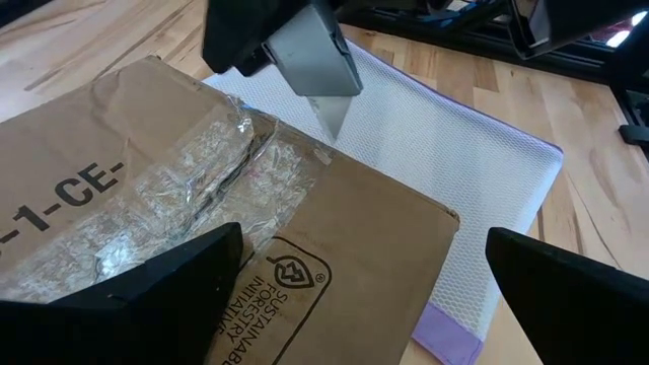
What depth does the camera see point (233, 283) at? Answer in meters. 0.100 meters
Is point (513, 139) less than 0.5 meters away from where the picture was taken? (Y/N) Y
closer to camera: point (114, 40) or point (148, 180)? Point (148, 180)
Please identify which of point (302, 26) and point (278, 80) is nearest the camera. Point (302, 26)
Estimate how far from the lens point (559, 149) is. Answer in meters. 0.357 meters
